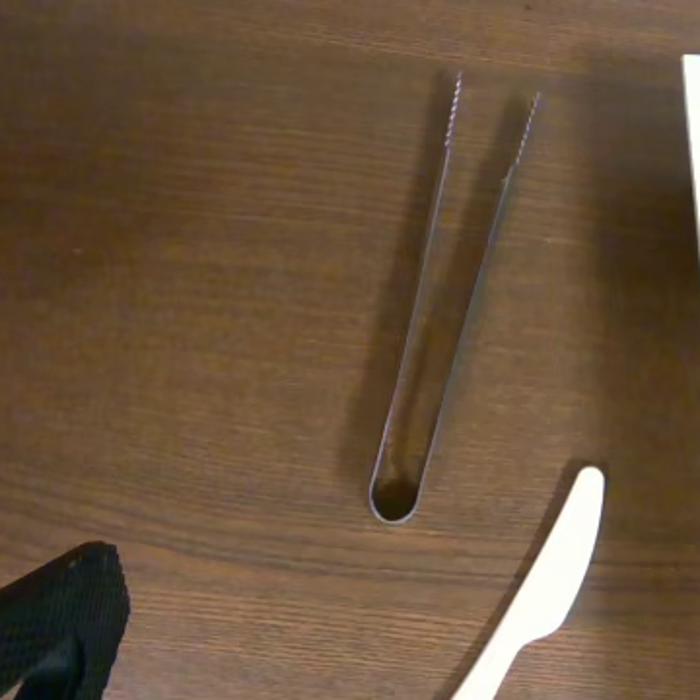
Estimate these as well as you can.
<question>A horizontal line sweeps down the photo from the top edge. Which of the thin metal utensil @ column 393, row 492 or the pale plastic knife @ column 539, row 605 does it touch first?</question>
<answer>the thin metal utensil</answer>
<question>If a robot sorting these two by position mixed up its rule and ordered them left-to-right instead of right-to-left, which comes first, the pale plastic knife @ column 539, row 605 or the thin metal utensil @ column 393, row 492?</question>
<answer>the thin metal utensil</answer>
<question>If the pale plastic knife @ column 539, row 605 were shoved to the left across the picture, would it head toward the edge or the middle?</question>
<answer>the middle</answer>
